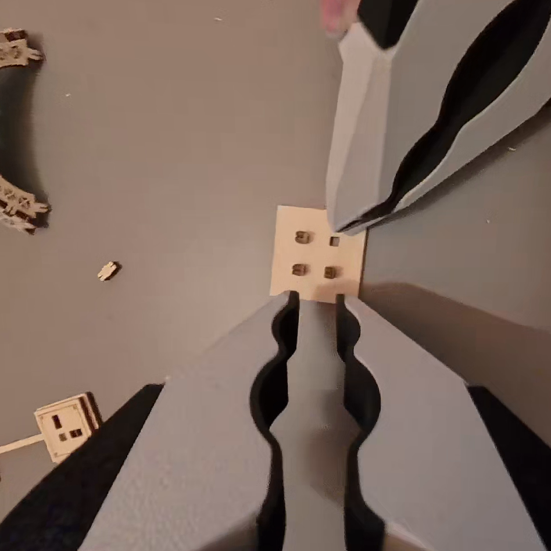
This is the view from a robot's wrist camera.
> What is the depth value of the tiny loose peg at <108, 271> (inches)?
~7.4 inches
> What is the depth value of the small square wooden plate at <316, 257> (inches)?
~6.6 inches
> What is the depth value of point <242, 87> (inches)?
~7.0 inches
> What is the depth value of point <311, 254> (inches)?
~6.6 inches
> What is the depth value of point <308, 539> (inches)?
~6.6 inches
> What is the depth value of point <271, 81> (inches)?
~6.9 inches
